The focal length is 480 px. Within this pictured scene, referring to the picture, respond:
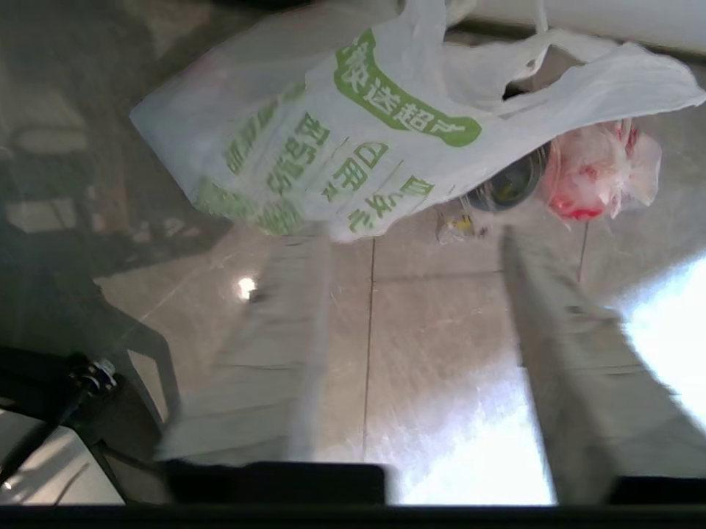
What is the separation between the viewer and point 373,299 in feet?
2.358

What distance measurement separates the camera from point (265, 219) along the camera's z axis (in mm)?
457

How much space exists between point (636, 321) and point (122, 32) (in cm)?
99.1

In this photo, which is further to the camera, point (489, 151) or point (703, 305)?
point (703, 305)

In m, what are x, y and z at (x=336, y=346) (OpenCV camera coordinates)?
(-0.024, 0.124, 0.720)

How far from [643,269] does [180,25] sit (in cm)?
88.1

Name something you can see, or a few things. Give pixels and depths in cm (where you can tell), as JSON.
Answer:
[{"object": "trash bag", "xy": [347, 139], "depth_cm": 36.2}, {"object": "dark bowl", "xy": [511, 180], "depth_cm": 71.6}, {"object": "pinkish-red clear bag", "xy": [601, 173]}, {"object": "small scrap", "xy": [452, 223], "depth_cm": 72.9}]

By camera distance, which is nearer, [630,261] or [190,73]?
[190,73]

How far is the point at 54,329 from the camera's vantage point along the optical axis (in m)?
0.595

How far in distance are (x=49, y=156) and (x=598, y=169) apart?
0.801 metres

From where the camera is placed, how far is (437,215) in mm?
718

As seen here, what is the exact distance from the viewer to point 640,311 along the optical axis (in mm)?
920

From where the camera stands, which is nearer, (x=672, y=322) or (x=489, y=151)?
(x=489, y=151)

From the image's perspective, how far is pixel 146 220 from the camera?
0.595m

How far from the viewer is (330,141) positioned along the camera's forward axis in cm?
36.5

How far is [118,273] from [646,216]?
0.885 m

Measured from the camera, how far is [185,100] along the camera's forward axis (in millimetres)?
480

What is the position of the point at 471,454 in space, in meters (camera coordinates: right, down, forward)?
(0.219, 0.352, 0.864)
